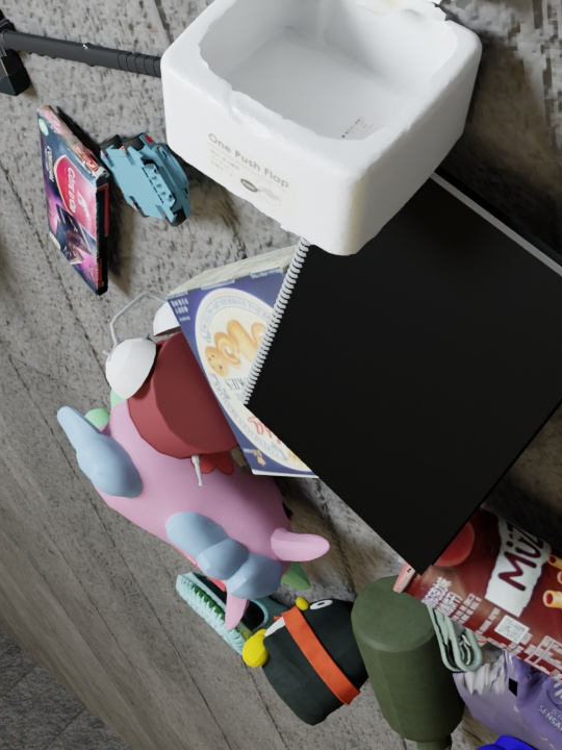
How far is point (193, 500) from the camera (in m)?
0.690
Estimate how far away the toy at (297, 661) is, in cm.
86.1
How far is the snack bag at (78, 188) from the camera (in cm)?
71.5
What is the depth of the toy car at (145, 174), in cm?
60.8
